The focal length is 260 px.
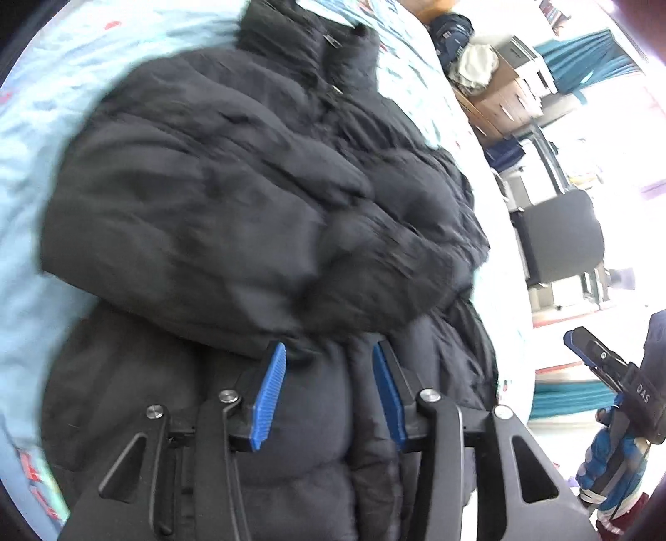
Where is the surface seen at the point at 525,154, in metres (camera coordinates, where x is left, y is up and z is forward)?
(-1.379, 0.892, 1.239)

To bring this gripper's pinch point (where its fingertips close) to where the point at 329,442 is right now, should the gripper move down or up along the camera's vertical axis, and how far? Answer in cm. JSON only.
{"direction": "down", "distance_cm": 9.4}

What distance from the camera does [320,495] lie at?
0.165 meters

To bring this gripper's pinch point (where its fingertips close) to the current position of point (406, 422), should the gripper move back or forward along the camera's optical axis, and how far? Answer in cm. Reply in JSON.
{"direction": "back", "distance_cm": 6.5}

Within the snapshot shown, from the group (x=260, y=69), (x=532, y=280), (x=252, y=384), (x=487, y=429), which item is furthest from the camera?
(x=532, y=280)

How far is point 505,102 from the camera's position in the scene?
1071mm

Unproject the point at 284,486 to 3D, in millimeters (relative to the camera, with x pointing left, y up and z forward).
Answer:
(37, -170, 158)

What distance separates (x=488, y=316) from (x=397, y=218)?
341mm

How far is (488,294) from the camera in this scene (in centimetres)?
46.3

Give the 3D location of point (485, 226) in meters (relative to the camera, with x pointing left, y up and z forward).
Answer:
(-0.379, 0.132, 0.528)

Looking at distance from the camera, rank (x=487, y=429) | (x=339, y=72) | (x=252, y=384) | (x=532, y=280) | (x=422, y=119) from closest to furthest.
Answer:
(x=487, y=429), (x=252, y=384), (x=339, y=72), (x=422, y=119), (x=532, y=280)

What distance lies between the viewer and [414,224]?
0.265m

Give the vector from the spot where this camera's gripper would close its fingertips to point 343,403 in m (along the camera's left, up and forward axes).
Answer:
(-0.012, -0.064, 0.059)

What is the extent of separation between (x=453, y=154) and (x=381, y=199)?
1.504ft

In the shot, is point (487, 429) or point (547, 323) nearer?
point (487, 429)

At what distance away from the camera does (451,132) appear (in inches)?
22.78

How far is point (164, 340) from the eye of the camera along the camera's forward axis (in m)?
0.158

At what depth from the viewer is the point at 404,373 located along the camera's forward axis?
8.7 centimetres

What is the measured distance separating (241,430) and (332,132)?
334 mm

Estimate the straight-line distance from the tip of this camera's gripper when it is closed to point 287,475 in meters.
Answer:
0.130

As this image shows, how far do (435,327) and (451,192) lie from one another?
0.178 m

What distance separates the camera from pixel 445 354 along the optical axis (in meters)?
0.263

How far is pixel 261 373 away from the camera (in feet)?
0.289

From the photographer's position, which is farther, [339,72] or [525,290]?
[525,290]

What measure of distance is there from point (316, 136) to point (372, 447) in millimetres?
340

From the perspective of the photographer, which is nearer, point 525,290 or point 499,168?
point 525,290
